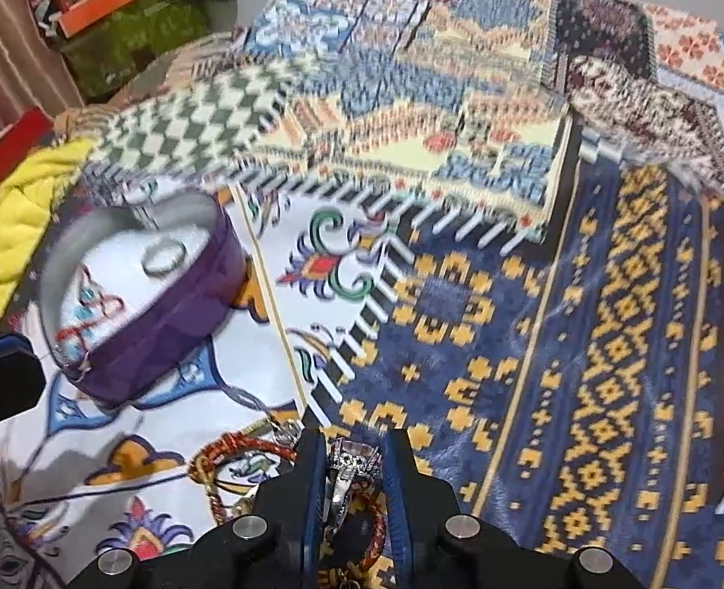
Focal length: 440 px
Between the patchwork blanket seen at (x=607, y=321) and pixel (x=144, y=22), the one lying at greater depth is pixel (x=144, y=22).
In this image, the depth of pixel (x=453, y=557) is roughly 7 cm.
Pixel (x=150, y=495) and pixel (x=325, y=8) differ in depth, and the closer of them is pixel (x=150, y=495).
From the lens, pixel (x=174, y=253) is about 18 cm away.
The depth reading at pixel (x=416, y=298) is 17 cm.
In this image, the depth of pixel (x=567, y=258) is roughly 17 cm.
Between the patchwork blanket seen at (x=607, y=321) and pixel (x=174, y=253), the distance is 18 cm.
